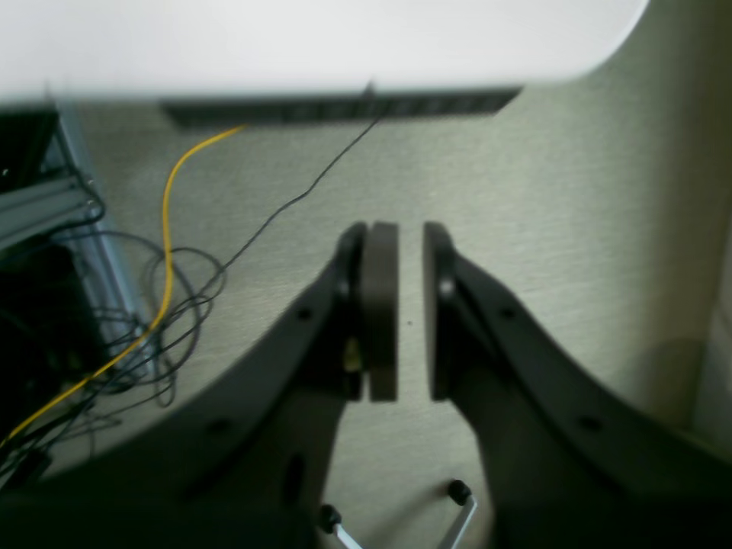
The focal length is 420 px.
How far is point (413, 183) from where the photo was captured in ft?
1.866

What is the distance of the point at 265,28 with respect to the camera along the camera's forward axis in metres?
0.139

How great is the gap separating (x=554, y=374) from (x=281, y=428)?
0.142 feet

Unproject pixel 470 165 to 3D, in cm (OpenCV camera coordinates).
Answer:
(14.8, -15.3, 57.7)

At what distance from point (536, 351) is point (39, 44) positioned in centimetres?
15.5

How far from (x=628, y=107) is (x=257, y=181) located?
1.821ft

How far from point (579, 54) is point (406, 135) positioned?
394 mm

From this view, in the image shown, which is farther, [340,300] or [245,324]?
[245,324]

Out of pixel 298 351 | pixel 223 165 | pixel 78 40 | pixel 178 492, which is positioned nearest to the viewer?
pixel 178 492

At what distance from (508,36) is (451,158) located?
42.3 cm

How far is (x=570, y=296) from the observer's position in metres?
0.688

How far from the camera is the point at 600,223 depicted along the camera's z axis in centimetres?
65.4

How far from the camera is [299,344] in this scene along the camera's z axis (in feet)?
0.251

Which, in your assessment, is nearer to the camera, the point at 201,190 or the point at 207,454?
the point at 207,454

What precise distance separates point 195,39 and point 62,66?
0.038m

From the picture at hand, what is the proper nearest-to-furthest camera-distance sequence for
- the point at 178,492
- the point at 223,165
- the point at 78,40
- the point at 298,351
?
1. the point at 178,492
2. the point at 298,351
3. the point at 78,40
4. the point at 223,165

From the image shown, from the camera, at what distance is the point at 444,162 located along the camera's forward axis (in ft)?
1.863

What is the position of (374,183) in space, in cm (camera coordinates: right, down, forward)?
(1.2, -12.1, 55.8)

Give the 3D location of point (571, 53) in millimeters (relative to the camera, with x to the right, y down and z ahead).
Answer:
(84, -91, 163)

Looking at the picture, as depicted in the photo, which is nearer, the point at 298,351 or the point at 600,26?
the point at 298,351

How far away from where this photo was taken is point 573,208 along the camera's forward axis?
634mm

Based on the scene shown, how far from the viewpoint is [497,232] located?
618 millimetres

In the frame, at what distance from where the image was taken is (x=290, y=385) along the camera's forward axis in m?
0.067
